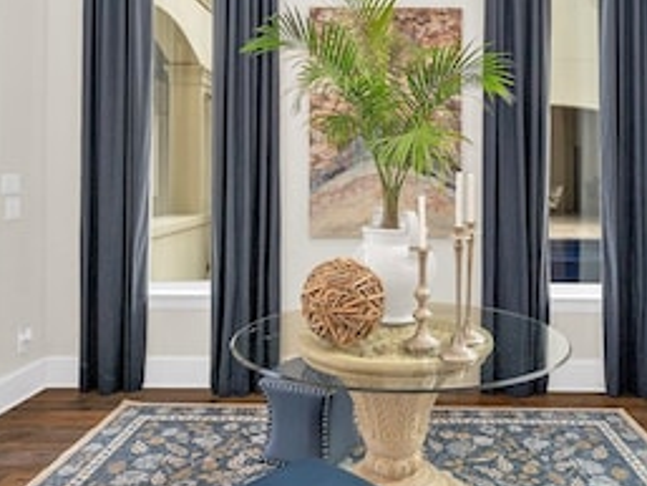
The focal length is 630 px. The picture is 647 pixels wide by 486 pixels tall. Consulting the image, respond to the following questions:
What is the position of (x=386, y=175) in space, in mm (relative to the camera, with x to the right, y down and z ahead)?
(264, -284, 2504)

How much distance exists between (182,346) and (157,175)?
107 cm

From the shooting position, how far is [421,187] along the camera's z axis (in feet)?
12.3

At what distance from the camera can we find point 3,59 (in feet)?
11.7

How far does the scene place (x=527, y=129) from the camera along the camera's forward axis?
356cm

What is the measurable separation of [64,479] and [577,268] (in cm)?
295

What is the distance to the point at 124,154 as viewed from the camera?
3.84 m

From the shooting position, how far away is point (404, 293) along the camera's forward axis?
240cm

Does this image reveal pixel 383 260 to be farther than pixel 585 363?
No

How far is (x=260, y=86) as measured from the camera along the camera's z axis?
368cm

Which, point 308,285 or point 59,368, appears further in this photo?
point 59,368

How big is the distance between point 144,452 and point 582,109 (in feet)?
9.87

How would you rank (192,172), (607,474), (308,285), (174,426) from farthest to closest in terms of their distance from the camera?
(192,172) > (174,426) > (607,474) > (308,285)

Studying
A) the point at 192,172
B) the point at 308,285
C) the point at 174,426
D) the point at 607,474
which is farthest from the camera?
the point at 192,172

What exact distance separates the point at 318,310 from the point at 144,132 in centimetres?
210

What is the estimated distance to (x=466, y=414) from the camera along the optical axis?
3426 millimetres

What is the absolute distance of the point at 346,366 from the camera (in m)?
2.07

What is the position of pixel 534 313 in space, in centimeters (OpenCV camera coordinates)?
(125, 39, 364)

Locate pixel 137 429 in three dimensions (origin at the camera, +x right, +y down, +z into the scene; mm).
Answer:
(-894, 893, 3413)

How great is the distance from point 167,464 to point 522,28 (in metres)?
2.90

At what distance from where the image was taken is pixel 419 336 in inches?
85.6

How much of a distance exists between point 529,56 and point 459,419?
6.76ft

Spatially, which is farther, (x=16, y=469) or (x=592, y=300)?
(x=592, y=300)
